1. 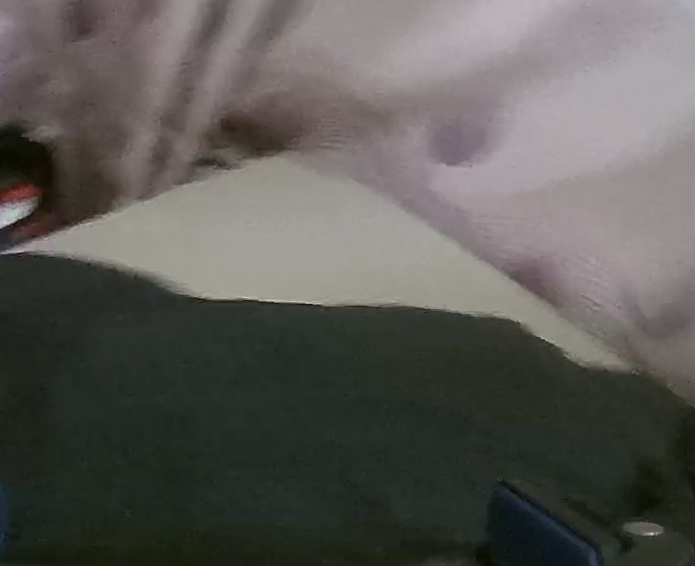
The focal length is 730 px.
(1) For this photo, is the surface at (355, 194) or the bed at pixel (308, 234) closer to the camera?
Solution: The bed at pixel (308, 234).
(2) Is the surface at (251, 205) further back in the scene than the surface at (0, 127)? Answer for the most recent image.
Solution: No.
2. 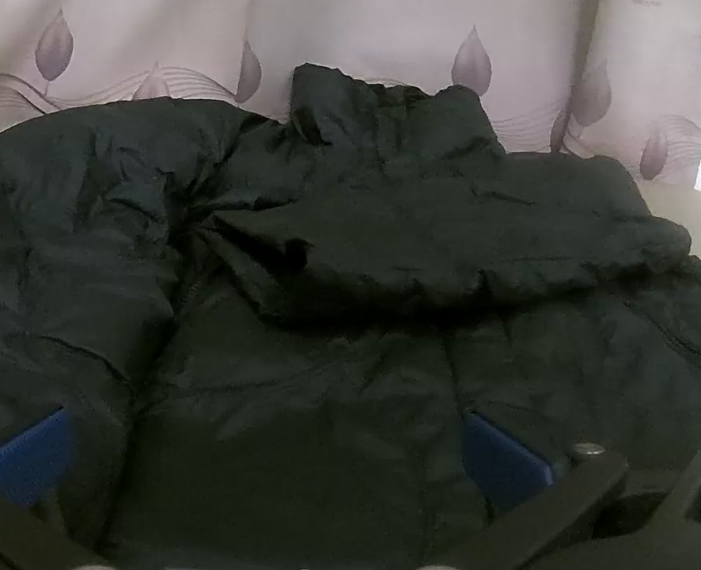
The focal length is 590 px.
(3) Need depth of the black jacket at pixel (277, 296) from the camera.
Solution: About 32.7 cm.
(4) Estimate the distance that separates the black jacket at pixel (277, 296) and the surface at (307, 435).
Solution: About 8.4 cm.
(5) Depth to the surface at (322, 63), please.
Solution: About 67.0 cm.
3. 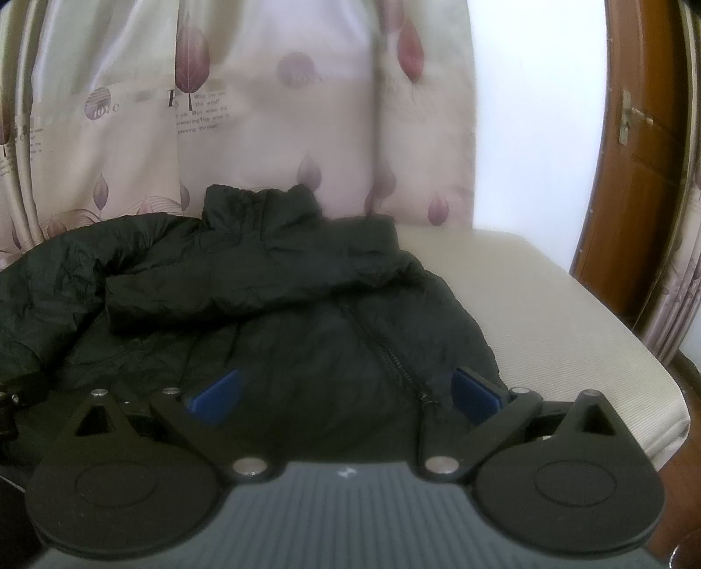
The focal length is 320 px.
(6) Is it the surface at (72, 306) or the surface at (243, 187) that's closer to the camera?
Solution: The surface at (72, 306).
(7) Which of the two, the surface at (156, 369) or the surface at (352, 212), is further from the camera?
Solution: The surface at (352, 212).
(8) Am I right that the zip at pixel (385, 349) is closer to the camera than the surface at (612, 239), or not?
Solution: Yes.
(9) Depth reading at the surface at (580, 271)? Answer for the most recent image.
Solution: About 81.9 cm.
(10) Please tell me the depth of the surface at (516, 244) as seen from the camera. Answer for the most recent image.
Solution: About 68.1 cm.
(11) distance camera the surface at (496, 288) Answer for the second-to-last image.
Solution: About 36.1 cm.
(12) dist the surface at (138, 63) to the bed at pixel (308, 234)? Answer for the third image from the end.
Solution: About 27.2 cm.
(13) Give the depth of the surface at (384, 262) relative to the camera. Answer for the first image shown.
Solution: About 55.6 cm.
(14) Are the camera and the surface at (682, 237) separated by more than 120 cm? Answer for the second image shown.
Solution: No.
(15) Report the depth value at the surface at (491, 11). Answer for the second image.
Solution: About 65.6 cm.
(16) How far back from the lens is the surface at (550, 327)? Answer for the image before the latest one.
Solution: About 37.5 cm.
